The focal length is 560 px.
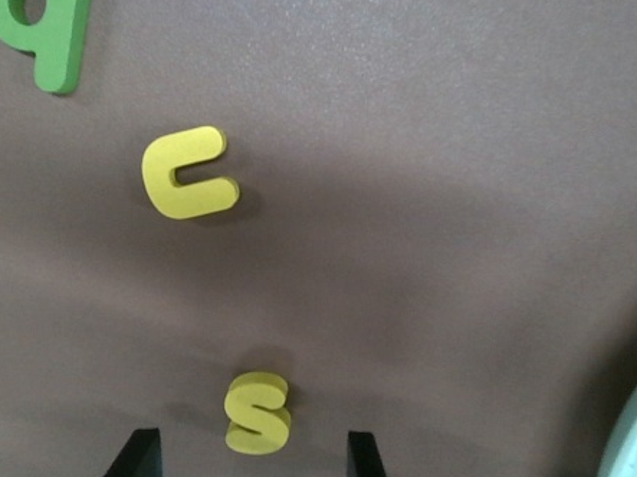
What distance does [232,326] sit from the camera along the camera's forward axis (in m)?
0.168

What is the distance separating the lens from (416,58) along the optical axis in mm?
153

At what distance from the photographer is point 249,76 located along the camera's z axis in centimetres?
15.4

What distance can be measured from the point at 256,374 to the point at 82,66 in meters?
0.103

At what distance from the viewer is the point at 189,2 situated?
0.150 m

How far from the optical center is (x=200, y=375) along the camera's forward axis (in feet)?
0.563

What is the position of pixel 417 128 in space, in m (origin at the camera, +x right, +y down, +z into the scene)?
(0.027, -0.030, 0.157)

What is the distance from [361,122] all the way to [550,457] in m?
0.121

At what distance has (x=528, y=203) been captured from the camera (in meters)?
0.161

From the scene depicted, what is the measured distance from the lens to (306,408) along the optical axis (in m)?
0.174

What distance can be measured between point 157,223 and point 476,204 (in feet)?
0.303

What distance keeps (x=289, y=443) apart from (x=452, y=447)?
52 millimetres

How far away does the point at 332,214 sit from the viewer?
0.530 ft

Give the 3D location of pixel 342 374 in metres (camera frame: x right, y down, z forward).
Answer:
(0.007, 0.042, 0.172)

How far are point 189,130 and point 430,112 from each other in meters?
0.066

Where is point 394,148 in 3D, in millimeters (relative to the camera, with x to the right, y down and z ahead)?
(21, -25, 158)

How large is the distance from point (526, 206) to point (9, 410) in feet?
0.568

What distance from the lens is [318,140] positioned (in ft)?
0.516
